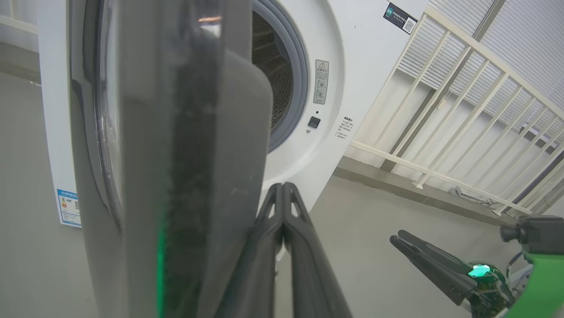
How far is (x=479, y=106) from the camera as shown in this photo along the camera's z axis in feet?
4.25

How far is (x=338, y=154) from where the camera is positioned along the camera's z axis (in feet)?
1.54

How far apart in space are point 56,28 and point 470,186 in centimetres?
228.6

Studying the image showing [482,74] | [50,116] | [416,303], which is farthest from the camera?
[482,74]

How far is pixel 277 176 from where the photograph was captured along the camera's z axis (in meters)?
0.49

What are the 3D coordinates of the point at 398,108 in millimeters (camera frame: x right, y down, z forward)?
(722, -379, 1330)

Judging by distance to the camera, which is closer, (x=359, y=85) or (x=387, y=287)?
(x=359, y=85)

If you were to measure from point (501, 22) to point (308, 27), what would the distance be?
151.3 centimetres

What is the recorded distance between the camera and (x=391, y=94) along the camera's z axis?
4.301ft

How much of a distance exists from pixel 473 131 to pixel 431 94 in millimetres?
440

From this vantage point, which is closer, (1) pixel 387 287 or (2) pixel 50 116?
(2) pixel 50 116

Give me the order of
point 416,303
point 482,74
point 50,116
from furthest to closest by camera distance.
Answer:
point 482,74 → point 416,303 → point 50,116

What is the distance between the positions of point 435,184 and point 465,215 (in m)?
0.41

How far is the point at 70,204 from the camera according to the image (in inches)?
17.78

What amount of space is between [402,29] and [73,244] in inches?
30.92

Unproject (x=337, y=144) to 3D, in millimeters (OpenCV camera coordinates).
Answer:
(117, -52, 459)

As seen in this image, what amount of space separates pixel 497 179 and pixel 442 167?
0.53 m

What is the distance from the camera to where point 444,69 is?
3.992 feet

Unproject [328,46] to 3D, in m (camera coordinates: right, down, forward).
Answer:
(0.080, -0.212, 0.368)

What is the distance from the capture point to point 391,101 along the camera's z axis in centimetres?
133.3

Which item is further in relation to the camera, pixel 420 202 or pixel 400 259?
pixel 420 202

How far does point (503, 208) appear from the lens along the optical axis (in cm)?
175.5

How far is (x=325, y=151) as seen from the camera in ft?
1.53
